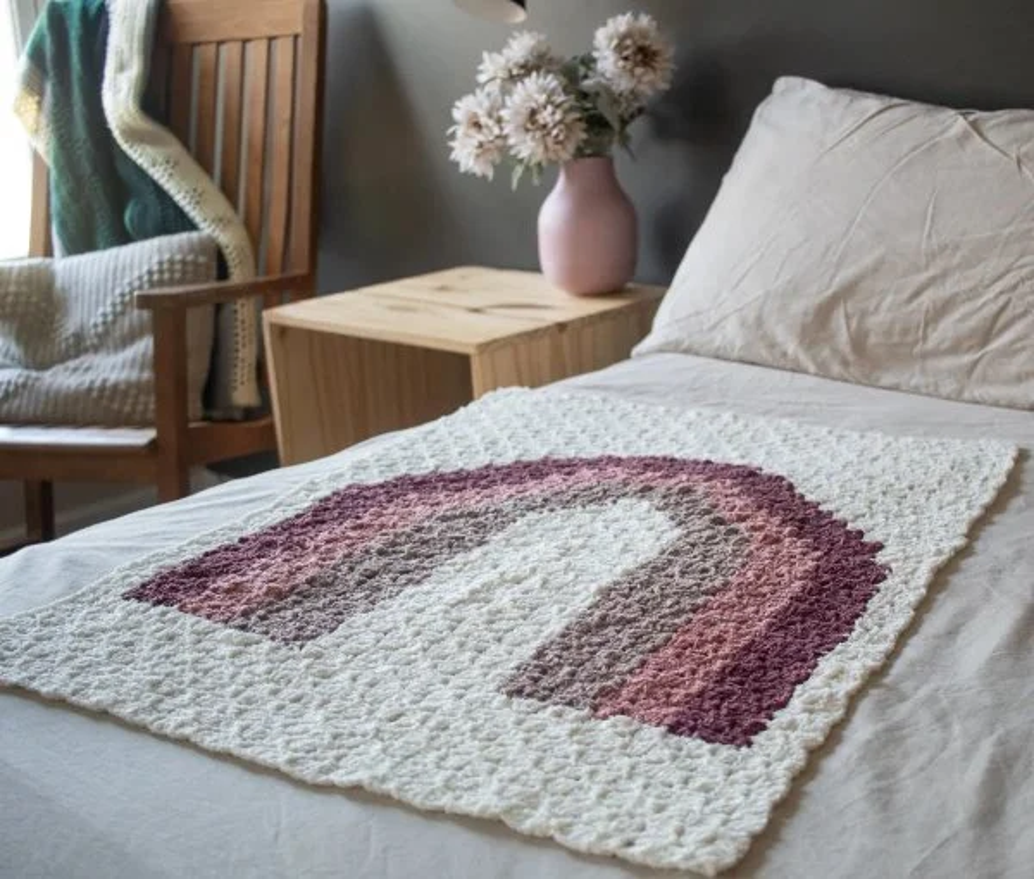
Q1. Which item takes up more length in the real world, the chair backrest slat at <280, 154> or the wooden nightstand?
A1. wooden nightstand

Q2. How long is the pink ceramic vase, in cm?
A2. 20

Q3. Give your best guess for how wide the pink ceramic vase is. [cm]
A3. 14

Q4. If I'm looking through this camera, how far away is the chair armrest, in cm?
A4. 346

